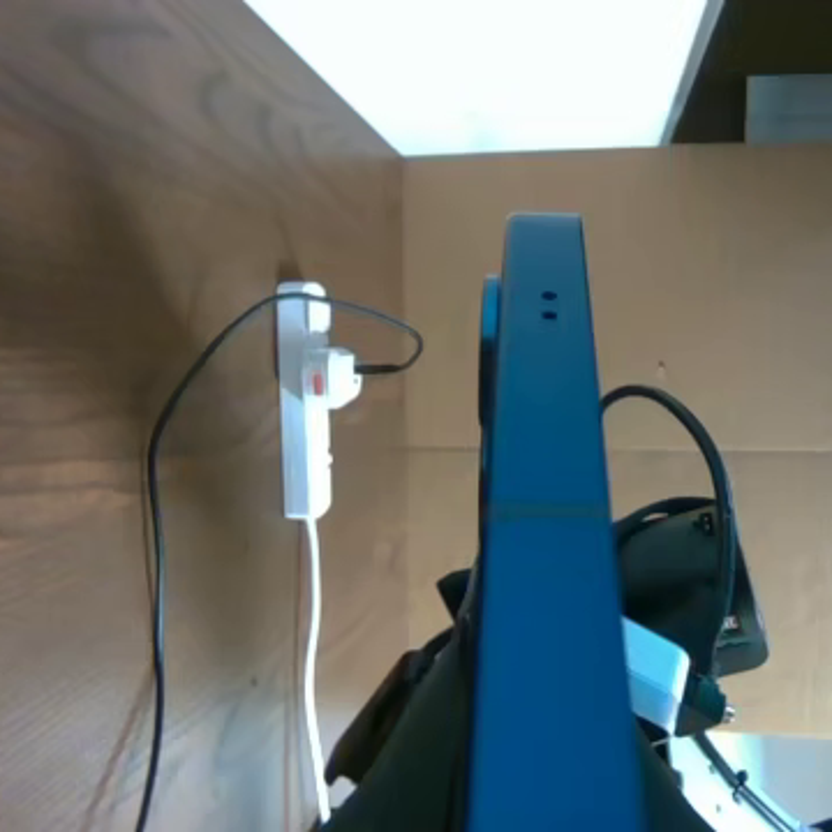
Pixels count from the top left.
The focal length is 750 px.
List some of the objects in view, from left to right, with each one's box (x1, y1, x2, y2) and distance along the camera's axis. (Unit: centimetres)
1. white panel: [250, 0, 705, 155], 75.2 cm
2. white power plug: [275, 282, 361, 520], 62.5 cm

